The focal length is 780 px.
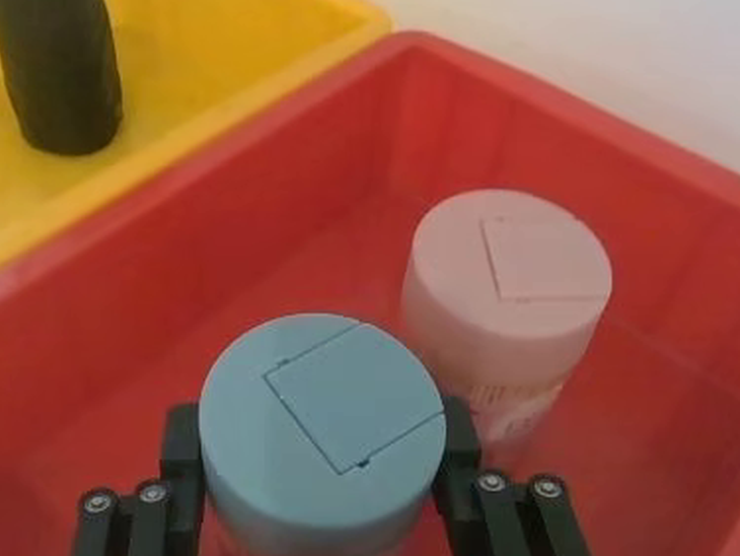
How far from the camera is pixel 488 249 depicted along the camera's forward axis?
0.191 metres

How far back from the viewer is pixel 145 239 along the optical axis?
22.5 centimetres

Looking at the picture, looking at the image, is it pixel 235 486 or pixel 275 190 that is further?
pixel 275 190

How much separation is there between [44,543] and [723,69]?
0.877 ft

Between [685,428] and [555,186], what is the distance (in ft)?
0.297

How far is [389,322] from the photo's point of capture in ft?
0.920

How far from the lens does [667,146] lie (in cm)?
25.5

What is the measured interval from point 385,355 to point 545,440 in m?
0.111

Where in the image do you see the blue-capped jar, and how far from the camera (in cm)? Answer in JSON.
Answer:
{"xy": [320, 434], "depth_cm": 15.5}

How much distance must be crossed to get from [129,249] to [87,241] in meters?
0.016

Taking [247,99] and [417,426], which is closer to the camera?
[417,426]

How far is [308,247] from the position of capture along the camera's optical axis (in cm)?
29.9

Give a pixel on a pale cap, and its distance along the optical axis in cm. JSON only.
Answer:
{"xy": [508, 294], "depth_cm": 18.3}

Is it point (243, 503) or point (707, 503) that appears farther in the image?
point (707, 503)

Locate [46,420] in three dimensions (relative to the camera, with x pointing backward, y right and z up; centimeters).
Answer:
(-22.9, -9.9, -4.4)

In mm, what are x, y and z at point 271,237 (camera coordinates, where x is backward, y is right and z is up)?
(-280, -36, 15)

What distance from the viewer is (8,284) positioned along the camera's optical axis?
0.194 metres

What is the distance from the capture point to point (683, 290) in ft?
0.881

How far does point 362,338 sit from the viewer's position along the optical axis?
0.167 m
